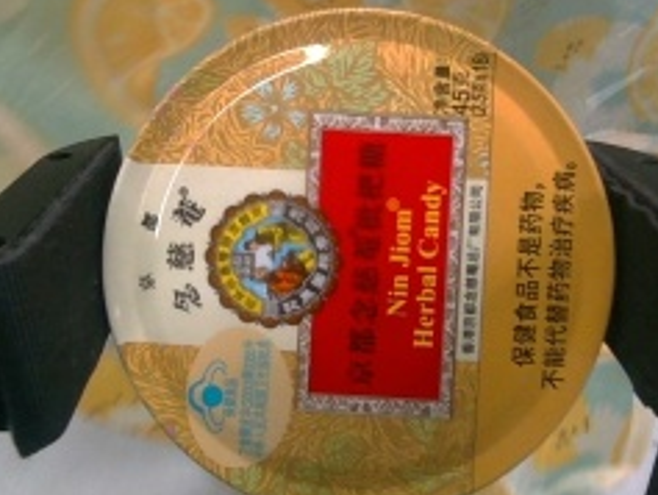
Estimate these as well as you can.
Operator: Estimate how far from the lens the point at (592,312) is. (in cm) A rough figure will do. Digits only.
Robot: 7
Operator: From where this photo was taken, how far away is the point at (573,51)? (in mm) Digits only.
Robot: 236
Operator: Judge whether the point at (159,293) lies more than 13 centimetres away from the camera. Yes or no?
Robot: No
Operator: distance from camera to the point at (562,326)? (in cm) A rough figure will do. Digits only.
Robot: 7
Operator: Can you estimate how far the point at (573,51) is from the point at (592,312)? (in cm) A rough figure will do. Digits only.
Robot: 19
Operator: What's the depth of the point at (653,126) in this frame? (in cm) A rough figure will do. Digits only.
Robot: 23
